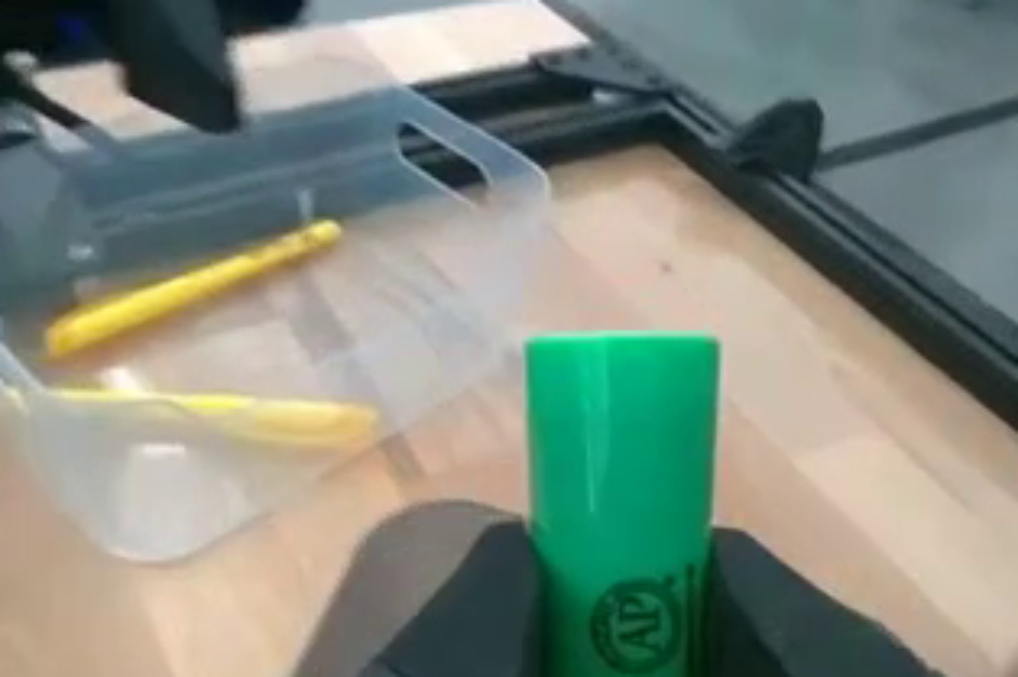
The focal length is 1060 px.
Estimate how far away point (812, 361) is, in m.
0.46
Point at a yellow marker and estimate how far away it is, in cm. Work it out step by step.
Position in the image: (108, 319)
Opposite edges: (45, 343), (337, 226)
Apparent span = sqrt((337 - 45)^2 + (343 - 226)^2) = 315 px
Actual span ≈ 13.3 cm
Depth = focal length * actual span / apparent span = 1060 * 13.3 / 315 = 44.8 cm
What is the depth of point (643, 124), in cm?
56.3
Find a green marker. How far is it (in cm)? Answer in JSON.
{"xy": [620, 387], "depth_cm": 9.4}
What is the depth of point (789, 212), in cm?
51.3
